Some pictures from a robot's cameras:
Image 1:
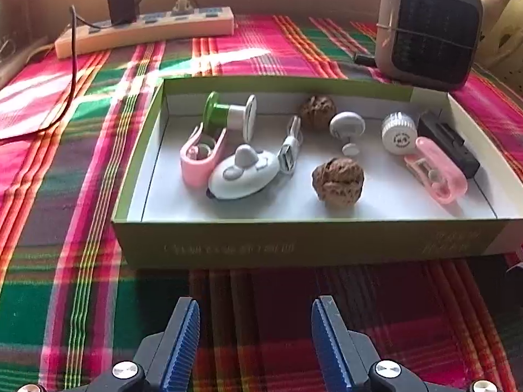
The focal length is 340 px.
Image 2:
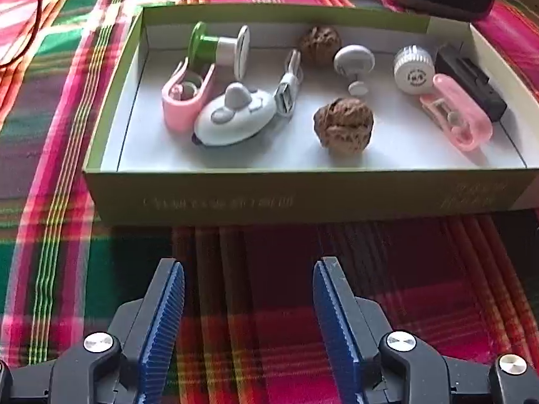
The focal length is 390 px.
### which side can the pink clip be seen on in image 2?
Right

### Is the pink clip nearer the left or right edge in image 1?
Right

